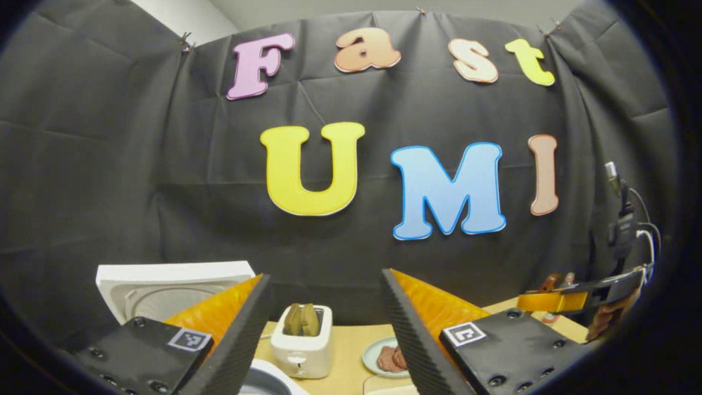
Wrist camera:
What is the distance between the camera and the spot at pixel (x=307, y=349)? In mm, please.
428 millimeters.
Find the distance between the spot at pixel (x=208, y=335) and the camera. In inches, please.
It's 2.8 inches away.
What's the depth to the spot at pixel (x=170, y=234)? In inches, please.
Somewhere near 30.4 inches.
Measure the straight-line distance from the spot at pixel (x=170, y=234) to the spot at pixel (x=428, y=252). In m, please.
About 0.983 meters.
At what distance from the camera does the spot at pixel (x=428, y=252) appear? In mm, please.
717 millimeters.
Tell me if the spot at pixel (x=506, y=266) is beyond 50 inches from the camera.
nope
